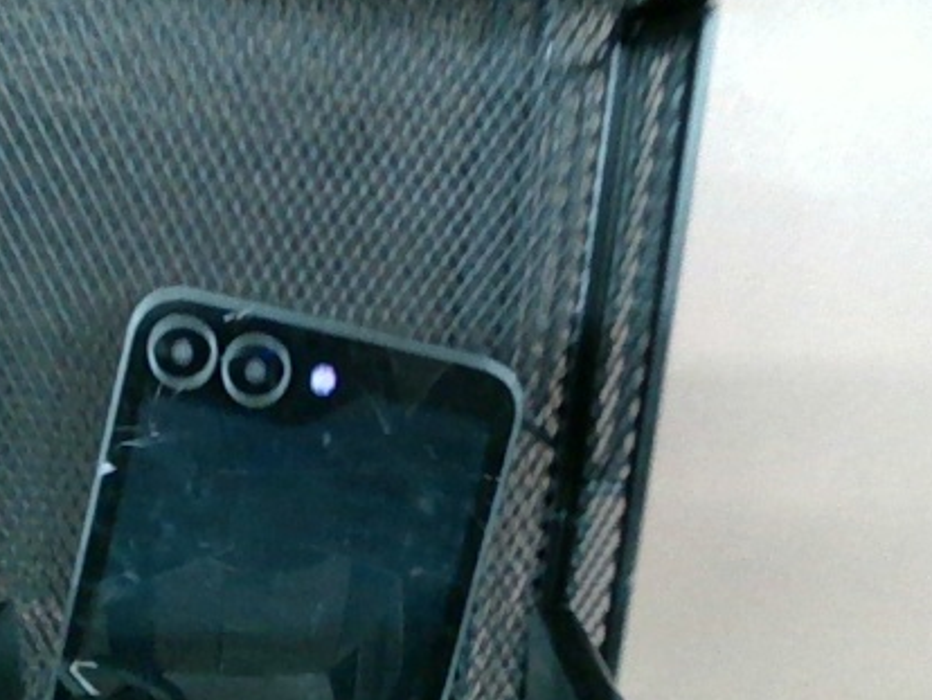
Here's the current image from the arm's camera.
How far are the tips of the gripper jaws from the black phone?
=> 0.017 m
